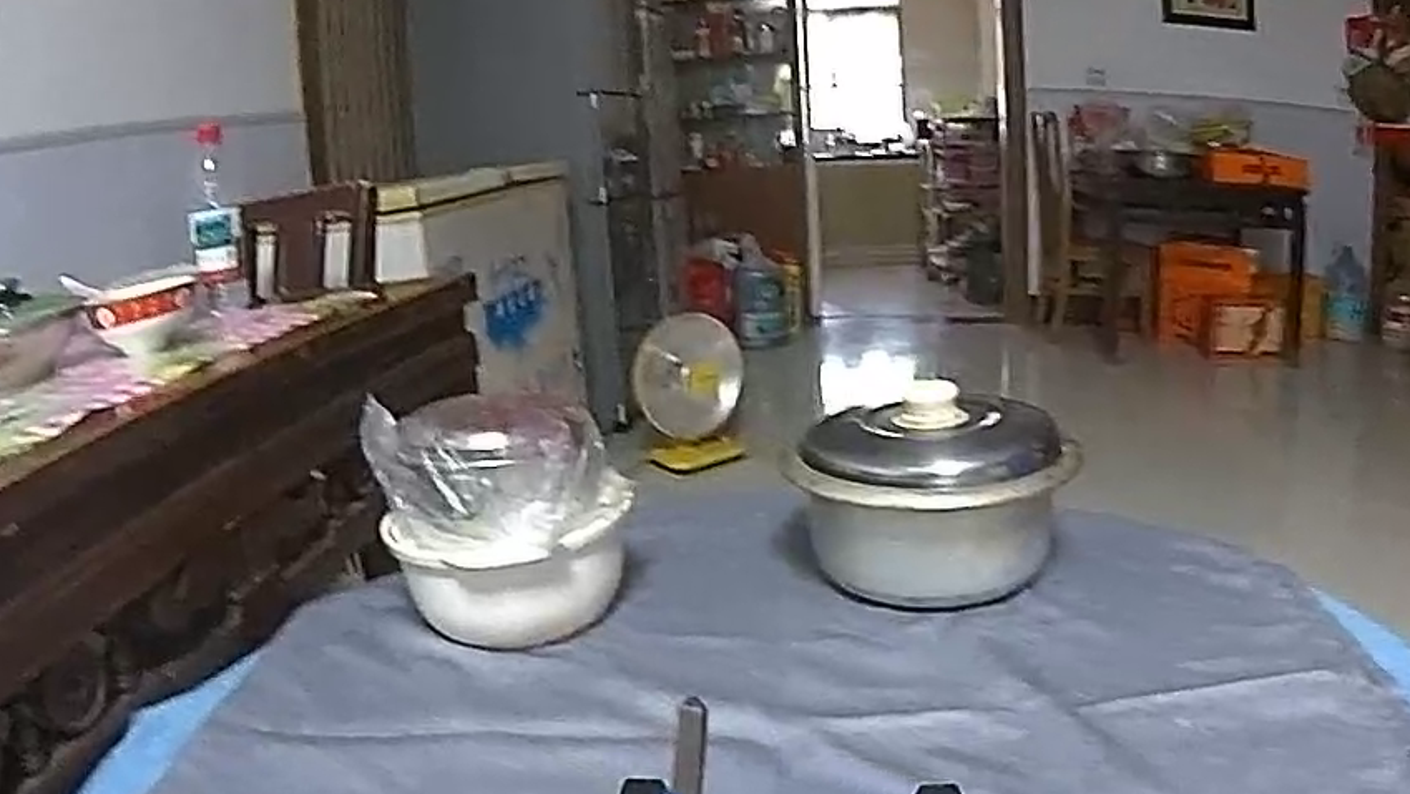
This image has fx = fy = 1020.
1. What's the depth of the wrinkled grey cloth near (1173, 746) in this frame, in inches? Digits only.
21.2
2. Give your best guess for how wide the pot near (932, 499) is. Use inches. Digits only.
8.0
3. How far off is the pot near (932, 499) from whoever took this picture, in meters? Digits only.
0.665
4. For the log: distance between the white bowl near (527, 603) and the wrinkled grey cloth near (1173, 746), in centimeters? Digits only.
41.9
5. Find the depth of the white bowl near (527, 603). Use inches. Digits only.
26.3
